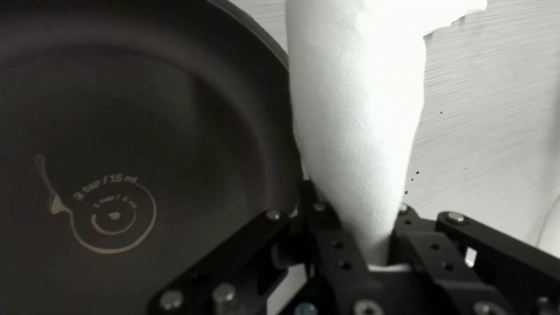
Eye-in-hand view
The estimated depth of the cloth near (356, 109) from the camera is 4.8in.
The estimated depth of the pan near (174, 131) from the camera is 9.4in.
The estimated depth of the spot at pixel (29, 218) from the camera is 8.4in.
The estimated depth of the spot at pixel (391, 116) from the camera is 4.8in.
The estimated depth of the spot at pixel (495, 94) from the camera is 15.7in.
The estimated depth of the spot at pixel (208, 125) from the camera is 9.7in.
